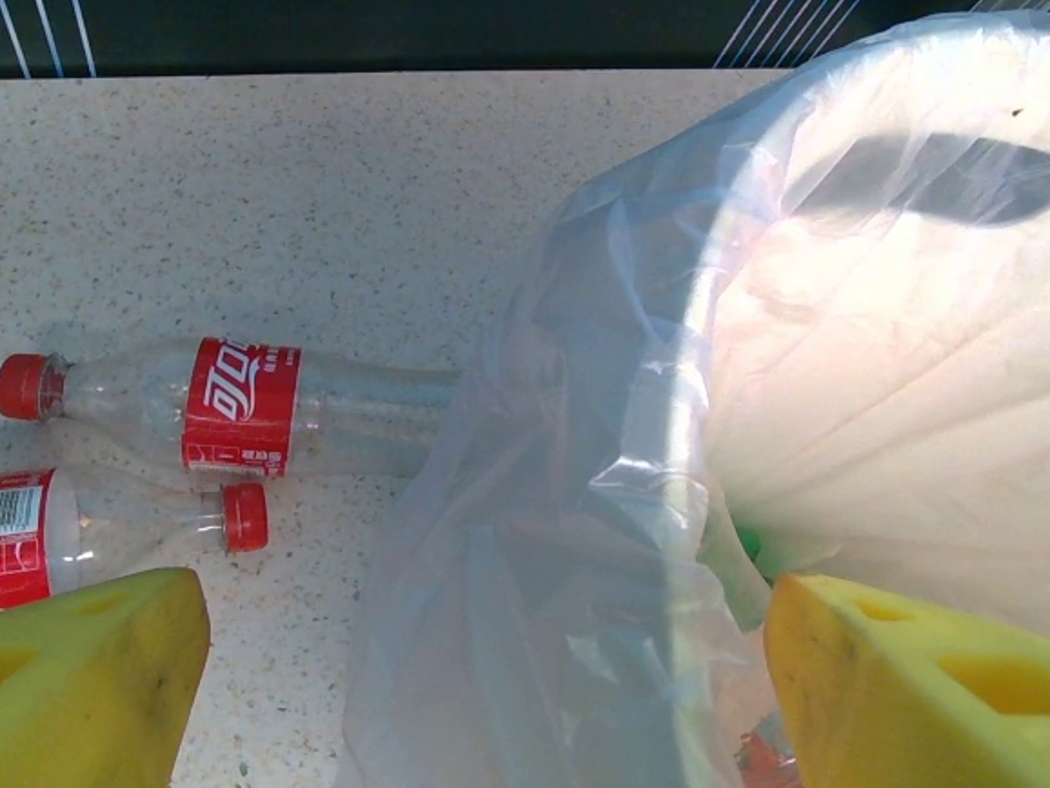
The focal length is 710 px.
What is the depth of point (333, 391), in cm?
33.0
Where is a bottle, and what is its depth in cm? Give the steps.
Position in the image: (209, 405)
Edges: (215, 468), (230, 342)
Size in pixels = √((230 - 215)² + (468 - 342)²) = 127 px
True size ≈ 5.7 cm
Distance from the camera = focal length · true size / size in pixels = 710 · 5.7 / 127 = 31.9 cm
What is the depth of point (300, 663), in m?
0.33
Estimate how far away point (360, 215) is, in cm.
44.7
